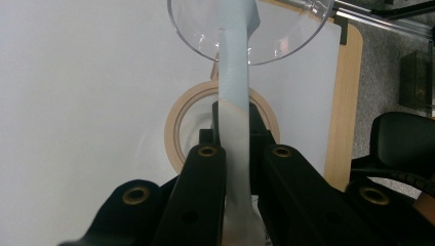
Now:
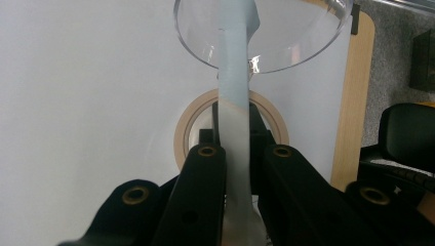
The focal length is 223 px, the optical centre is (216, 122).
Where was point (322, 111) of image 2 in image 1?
[314, 115]
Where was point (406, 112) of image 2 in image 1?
[396, 120]
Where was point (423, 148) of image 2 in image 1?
[413, 155]
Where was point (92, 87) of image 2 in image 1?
[87, 85]
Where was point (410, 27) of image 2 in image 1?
[397, 48]
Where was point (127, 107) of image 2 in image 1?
[121, 105]
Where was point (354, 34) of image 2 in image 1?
[343, 44]
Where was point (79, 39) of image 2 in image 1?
[76, 38]
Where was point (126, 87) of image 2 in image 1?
[121, 86]
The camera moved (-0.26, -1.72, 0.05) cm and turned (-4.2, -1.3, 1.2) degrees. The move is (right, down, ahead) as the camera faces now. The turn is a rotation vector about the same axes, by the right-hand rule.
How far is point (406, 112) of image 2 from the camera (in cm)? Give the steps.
Same point in image 1: (396, 120)
Lens distortion: small
Corrected for the turn = (396, 120) rotated by (4.2, 1.3, -1.2) degrees = (405, 100)
Disparity in y = 100 − 112 = -12 px
Pixels from centre = 100 − 122 = -22 px
Depth = (focal length × move down − pixels from centre × move ahead) / disparity = (223 × (-1.72) − (-22) × 0.05) / (-12) = (-383.56 − (-1.1)) / (-12) = -382.46 / (-12) = 31.9 cm
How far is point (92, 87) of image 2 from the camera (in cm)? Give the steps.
Same point in image 1: (87, 85)
Lens distortion: small
Corrected for the turn = (87, 85) rotated by (4.2, 1.3, -1.2) degrees = (91, 71)
Disparity in y = 71 − 87 = -16 px
Pixels from centre = 71 − 122 = -51 px
Depth = (focal length × move down − pixels from centre × move ahead) / disparity = (223 × (-1.72) − (-51) × 0.05) / (-16) = (-383.56 − (-2.55)) / (-16) = -381.01 / (-16) = 23.8 cm
